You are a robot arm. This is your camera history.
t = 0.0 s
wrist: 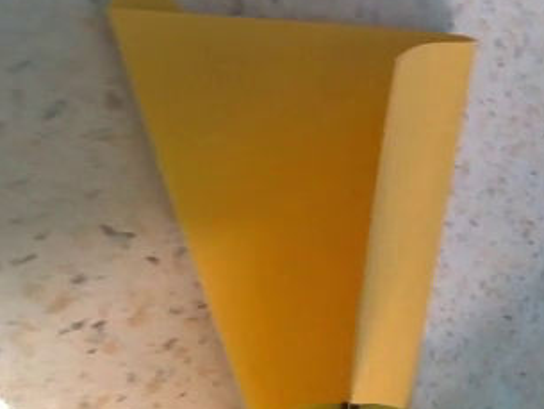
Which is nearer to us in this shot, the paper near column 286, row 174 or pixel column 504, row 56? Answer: The paper near column 286, row 174 sits closer.
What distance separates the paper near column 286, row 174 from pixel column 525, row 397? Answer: Close to 19.0 cm.
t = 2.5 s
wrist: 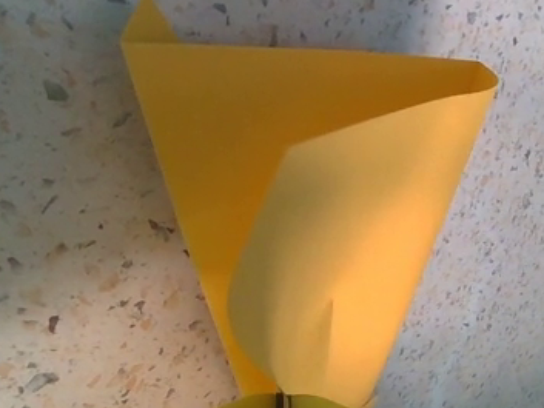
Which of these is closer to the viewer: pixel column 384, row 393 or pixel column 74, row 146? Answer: Going with pixel column 74, row 146.
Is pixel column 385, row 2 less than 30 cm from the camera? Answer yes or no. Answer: yes
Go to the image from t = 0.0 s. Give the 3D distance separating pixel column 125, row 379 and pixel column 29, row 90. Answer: approx 5.6 cm
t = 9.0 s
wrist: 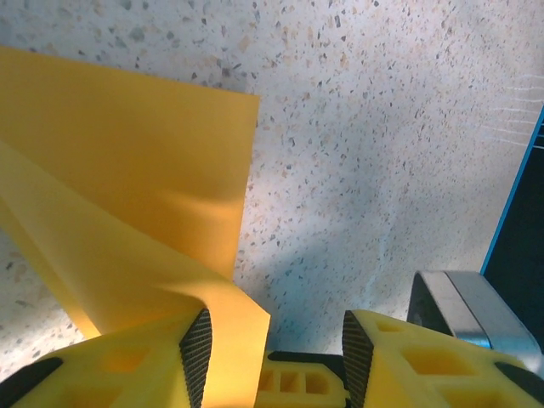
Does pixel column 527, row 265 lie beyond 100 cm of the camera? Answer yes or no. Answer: no
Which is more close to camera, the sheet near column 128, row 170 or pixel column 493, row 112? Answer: That would be the sheet near column 128, row 170.
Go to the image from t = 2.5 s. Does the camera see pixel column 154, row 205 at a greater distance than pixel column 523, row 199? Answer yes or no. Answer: no
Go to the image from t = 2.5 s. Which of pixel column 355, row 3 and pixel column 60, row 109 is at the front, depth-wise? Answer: Pixel column 60, row 109 is closest.
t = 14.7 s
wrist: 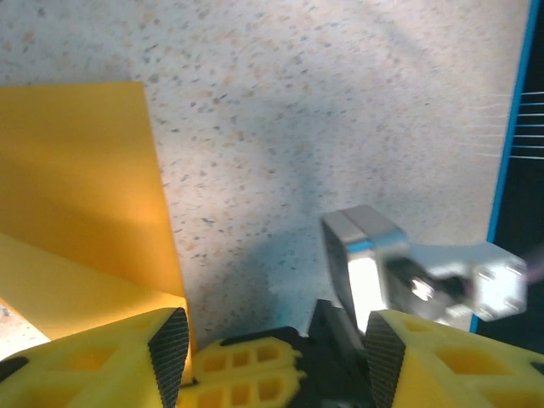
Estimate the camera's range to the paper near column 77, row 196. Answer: Depth: 11.0 cm.
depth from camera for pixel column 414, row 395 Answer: I'd estimate 6.4 cm.
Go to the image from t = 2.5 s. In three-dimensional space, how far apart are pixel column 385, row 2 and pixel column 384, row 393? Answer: ~13.2 cm
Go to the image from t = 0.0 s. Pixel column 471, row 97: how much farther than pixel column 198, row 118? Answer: My estimate is 6.0 cm.
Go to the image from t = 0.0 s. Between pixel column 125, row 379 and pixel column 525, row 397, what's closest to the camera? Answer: Closer: pixel column 125, row 379
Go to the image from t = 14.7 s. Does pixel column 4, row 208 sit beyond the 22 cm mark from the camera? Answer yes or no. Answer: no
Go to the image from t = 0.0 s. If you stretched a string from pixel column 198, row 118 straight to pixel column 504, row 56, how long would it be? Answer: It's about 10.0 cm.
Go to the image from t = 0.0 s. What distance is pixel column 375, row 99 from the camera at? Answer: Pixel column 375, row 99 sits about 11.5 cm away.
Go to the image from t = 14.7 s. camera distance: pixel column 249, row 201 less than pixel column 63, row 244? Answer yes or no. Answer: no
